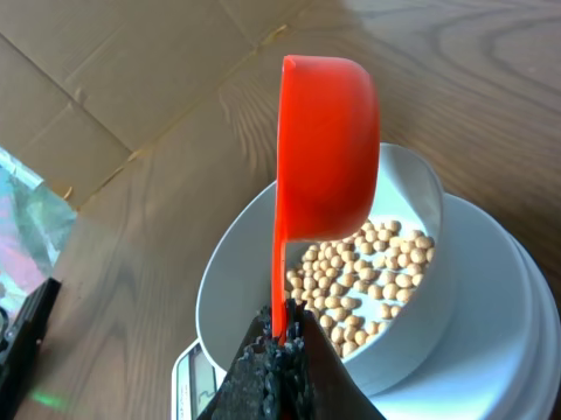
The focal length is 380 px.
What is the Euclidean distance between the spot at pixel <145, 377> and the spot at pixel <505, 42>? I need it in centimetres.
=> approx. 40.9 cm
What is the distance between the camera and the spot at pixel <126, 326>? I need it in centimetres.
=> approx. 39.2 cm
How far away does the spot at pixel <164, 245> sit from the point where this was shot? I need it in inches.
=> approx. 18.5 in
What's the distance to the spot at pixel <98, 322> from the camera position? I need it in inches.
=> approx. 17.3 in
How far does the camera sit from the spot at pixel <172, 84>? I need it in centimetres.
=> approx. 86.5 cm
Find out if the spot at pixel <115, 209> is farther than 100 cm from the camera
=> no
